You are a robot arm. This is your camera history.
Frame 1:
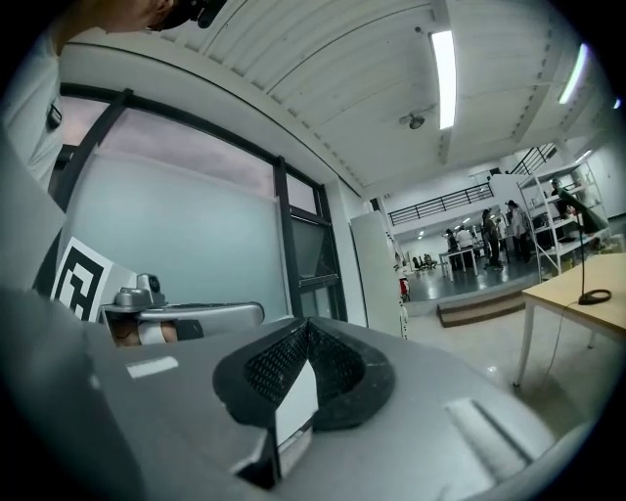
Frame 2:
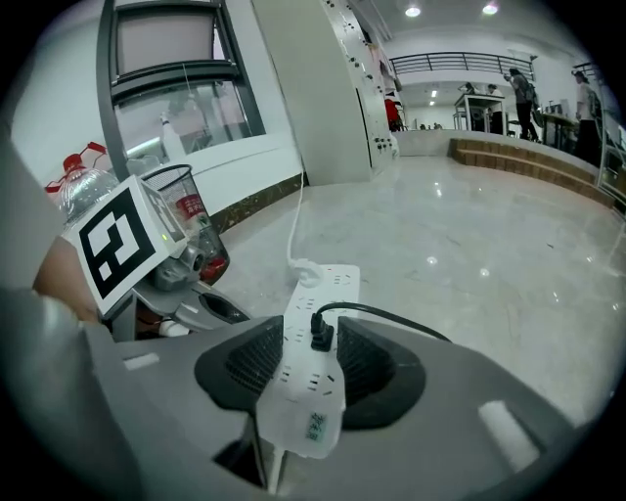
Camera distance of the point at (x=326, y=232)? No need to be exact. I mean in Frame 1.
2.1 meters
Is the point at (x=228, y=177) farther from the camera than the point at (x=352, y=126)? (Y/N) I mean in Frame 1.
N
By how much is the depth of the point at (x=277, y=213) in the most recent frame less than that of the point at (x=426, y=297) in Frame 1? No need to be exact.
1.7 meters
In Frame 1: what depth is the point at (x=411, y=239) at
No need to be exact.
7.3 meters
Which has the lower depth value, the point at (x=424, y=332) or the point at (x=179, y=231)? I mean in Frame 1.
the point at (x=179, y=231)
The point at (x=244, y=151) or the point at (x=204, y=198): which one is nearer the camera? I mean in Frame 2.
the point at (x=204, y=198)
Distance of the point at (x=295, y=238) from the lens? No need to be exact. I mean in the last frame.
0.4 meters
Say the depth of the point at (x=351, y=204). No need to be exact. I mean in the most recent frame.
0.5 meters
